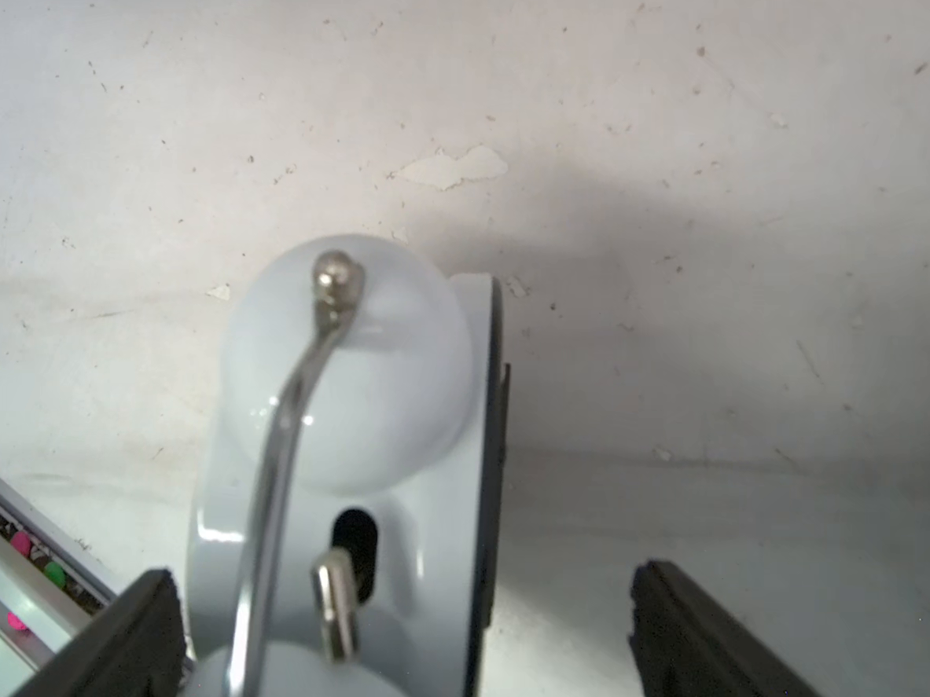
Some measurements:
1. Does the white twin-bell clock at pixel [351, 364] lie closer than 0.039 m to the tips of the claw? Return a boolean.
false
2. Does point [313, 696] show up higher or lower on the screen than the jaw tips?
lower
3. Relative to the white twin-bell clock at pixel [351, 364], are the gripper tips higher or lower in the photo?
lower
